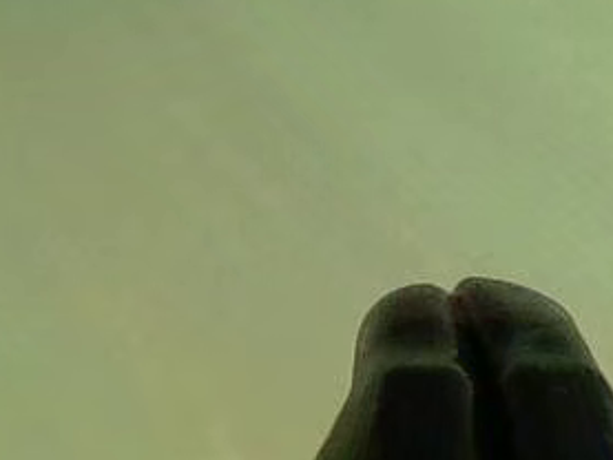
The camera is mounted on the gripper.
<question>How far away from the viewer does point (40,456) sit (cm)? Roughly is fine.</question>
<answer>15 centimeters.</answer>
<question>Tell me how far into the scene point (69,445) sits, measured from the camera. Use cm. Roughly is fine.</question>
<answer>15 centimeters.</answer>
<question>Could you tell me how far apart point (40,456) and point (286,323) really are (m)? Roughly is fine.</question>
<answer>0.05 meters.</answer>
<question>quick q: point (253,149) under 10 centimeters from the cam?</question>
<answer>Nope.</answer>
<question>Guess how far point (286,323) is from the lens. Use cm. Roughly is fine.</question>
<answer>16 centimeters.</answer>
